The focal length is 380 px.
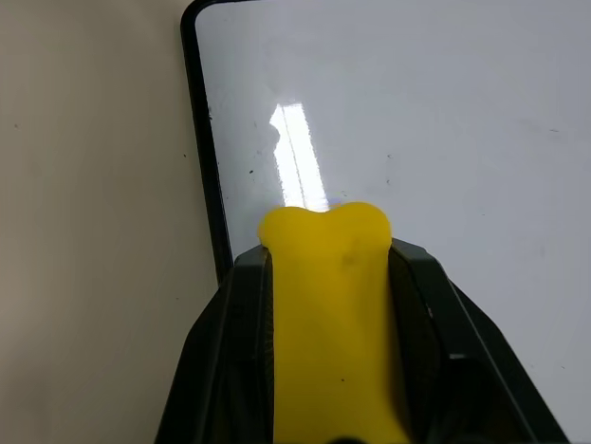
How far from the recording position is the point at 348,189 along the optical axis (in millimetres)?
119

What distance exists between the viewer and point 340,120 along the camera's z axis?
0.123 m

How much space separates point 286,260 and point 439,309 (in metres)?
0.037

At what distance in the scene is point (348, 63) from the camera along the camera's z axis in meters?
0.127

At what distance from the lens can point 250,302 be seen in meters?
0.069

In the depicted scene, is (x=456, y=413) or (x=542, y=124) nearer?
(x=456, y=413)

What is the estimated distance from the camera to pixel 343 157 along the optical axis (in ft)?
0.396

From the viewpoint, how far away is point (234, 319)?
0.066 m

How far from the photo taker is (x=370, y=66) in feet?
0.418

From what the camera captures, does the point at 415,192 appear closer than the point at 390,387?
No

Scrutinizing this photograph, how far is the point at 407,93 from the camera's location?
5.00 inches

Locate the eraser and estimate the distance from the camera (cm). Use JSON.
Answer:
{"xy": [333, 317], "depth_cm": 8.3}

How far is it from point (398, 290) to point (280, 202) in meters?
0.049

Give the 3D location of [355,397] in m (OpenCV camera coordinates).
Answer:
(0.012, 0.035, 0.076)

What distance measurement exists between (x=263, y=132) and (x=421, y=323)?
77mm

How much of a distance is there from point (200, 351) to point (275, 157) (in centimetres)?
7.0

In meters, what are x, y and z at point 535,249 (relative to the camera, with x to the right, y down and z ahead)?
(0.076, 0.009, 0.119)
